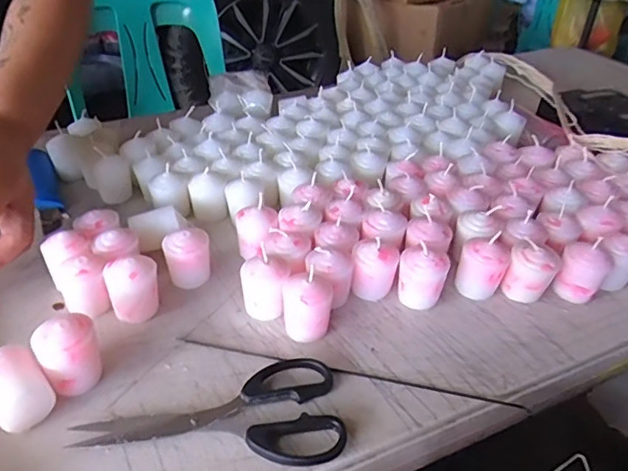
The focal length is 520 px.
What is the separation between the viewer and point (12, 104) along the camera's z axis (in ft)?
1.579

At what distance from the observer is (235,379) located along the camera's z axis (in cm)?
37.1

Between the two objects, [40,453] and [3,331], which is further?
[3,331]

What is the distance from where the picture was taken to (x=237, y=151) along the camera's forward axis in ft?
1.894

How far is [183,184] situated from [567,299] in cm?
36.5

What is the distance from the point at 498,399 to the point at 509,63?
64.8cm

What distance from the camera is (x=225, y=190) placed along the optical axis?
20.60 inches

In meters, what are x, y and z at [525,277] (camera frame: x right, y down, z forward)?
(0.170, 0.034, 0.429)

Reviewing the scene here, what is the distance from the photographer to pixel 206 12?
1364mm

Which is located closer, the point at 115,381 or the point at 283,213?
the point at 115,381

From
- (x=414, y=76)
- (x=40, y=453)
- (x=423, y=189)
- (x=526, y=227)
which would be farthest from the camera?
(x=414, y=76)

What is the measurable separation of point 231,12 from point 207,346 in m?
2.141

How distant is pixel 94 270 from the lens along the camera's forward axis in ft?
1.313

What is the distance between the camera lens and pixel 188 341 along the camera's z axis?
1.307ft

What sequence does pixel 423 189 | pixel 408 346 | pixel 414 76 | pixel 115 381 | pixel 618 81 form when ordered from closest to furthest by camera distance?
pixel 115 381 < pixel 408 346 < pixel 423 189 < pixel 414 76 < pixel 618 81

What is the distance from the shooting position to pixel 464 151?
1.879ft

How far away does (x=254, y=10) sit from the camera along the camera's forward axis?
7.534 ft

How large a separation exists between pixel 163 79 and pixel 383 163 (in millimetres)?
1079

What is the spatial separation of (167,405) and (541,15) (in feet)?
9.108

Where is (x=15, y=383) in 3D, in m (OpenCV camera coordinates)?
(-0.188, 0.093, 0.323)

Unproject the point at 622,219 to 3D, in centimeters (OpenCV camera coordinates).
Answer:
(27.5, -1.4, 47.7)

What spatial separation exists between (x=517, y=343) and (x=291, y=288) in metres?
0.181

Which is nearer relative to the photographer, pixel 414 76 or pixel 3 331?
pixel 3 331
